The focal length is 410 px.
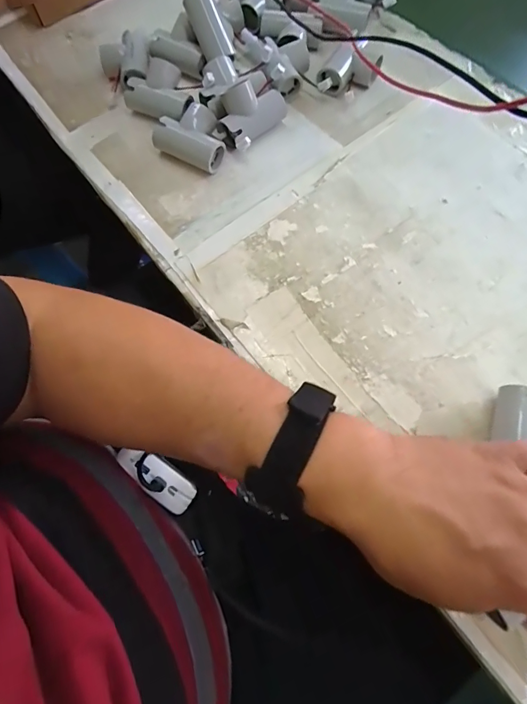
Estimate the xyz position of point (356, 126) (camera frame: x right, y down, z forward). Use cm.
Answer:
(10.5, -25.7, 45.4)

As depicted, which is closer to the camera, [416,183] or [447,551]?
[447,551]

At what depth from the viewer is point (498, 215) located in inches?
16.20

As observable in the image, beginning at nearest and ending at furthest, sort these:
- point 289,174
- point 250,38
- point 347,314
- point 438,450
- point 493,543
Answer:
point 493,543 < point 438,450 < point 347,314 < point 289,174 < point 250,38

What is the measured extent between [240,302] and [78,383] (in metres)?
0.184

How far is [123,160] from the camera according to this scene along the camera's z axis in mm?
434

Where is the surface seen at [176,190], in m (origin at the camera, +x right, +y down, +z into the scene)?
(-0.094, -0.173, 0.421)

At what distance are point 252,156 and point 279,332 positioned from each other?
0.682ft

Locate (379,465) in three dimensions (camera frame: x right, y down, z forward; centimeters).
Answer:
(6.4, 6.1, 23.8)

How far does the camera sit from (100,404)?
232 mm

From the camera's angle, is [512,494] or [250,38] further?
[250,38]

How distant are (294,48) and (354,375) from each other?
379 mm

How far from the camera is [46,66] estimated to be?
1.662 ft

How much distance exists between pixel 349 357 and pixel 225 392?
0.156 metres

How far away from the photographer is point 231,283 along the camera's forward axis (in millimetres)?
388

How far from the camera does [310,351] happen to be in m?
0.367

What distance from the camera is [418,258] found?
0.395 metres

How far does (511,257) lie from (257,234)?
0.242 m

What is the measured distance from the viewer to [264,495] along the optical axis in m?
0.260

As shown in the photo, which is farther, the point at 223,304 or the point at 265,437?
the point at 223,304

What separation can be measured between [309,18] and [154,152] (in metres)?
0.251

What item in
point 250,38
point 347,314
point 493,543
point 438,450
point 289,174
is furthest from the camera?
point 250,38

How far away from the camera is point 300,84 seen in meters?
0.454
